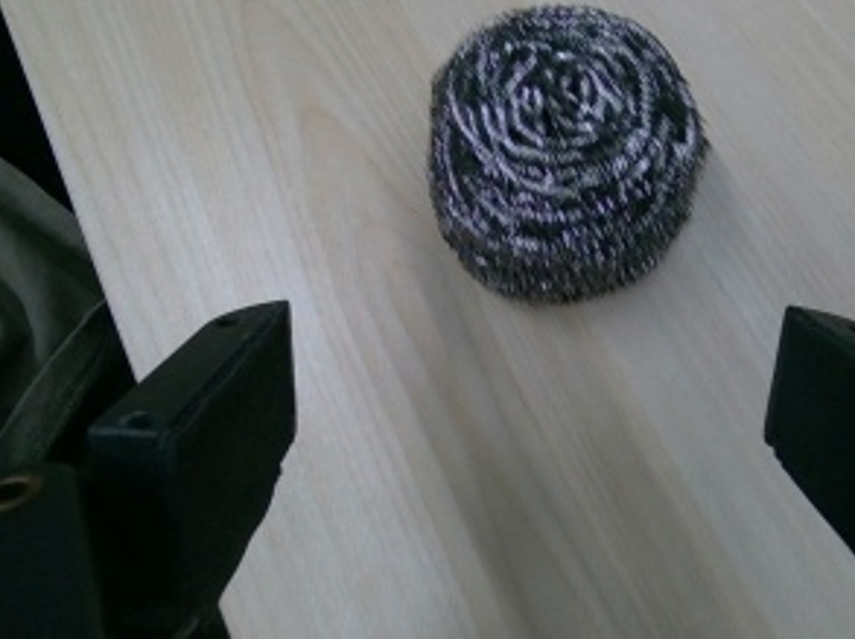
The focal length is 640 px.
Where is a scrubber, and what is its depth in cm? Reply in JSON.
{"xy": [567, 144], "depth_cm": 12.2}
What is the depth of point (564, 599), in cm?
13.8
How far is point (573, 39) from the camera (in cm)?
12.9
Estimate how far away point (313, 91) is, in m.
0.174
